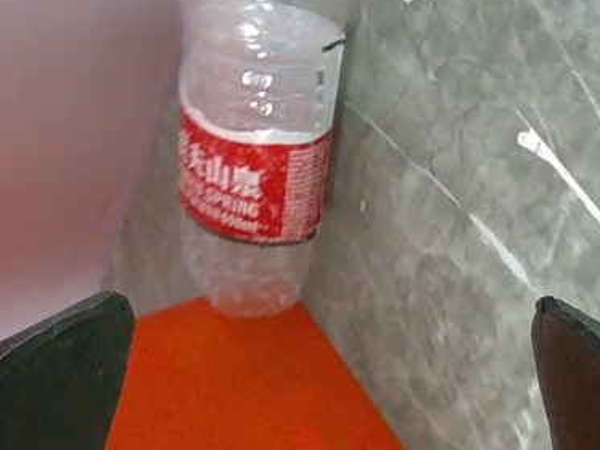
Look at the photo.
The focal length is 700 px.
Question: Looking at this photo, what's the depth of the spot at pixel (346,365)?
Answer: Approximately 33.3 cm.

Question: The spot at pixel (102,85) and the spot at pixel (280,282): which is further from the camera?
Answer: The spot at pixel (102,85).

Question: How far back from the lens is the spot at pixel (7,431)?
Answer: Approximately 10.0 cm.

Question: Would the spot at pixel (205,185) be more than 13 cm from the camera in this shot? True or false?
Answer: True.

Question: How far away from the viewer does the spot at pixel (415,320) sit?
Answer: Approximately 28.8 cm.

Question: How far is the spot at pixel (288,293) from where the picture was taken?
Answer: Approximately 31.1 cm.

